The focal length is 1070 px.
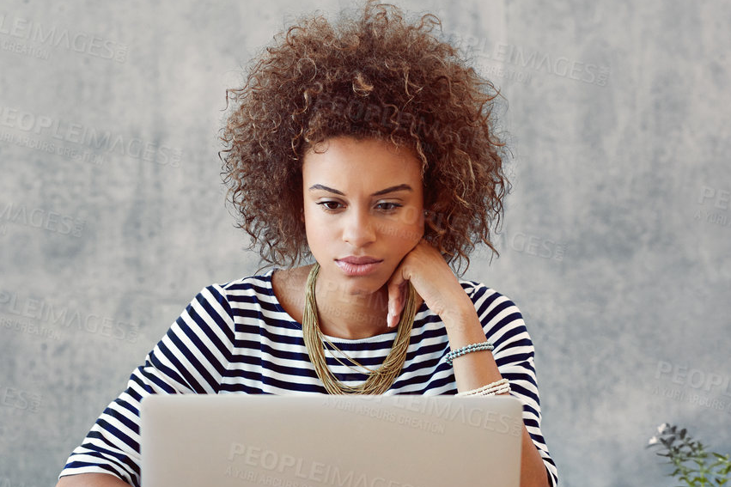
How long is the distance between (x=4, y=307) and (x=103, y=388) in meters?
0.38

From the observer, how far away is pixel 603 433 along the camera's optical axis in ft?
10.4

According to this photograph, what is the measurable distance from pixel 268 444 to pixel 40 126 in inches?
97.2

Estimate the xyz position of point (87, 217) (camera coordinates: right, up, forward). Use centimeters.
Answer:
(-84, 8, 323)

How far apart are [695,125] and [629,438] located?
3.14ft

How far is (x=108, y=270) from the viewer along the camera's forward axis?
3.22m

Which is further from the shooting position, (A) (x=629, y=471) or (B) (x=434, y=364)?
(A) (x=629, y=471)

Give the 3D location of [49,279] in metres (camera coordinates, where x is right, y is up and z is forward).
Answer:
(-0.95, -0.11, 3.22)

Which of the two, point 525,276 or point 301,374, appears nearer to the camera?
point 301,374

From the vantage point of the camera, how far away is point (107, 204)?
3230 millimetres

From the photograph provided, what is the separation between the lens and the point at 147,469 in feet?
3.29

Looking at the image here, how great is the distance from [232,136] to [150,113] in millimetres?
1325

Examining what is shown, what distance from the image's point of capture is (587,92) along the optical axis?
10.5ft

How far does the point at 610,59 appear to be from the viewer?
321 centimetres

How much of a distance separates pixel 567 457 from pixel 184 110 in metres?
1.55

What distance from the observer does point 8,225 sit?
3.22 m

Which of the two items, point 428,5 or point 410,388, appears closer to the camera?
point 410,388

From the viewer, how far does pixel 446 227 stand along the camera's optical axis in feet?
6.20

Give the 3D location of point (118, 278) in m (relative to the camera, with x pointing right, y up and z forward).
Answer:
(-0.75, -0.11, 3.22)

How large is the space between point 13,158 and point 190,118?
541 millimetres

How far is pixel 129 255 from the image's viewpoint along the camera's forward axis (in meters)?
3.23
